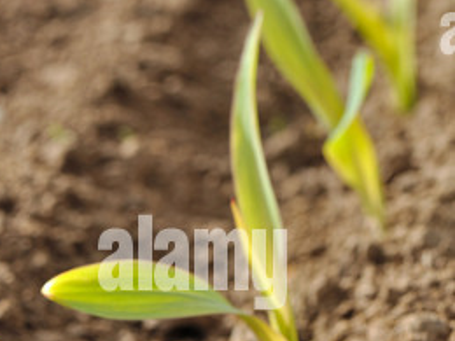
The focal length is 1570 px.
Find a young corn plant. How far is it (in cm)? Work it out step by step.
Pixel: (186, 287)
Opposite edges: (168, 319), (259, 18)
Size in pixels = √((259 − 168)² + (319 − 18)²) = 314 px
Actual size ≈ 9.4 cm
Depth = focal length × actual size ÷ size in pixels = 1570 × 9.4 ÷ 314 = 47.0 cm
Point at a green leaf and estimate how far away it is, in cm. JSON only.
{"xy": [256, 186], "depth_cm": 50.9}
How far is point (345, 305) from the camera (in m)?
0.568
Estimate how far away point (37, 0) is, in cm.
75.1
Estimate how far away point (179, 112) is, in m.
0.699
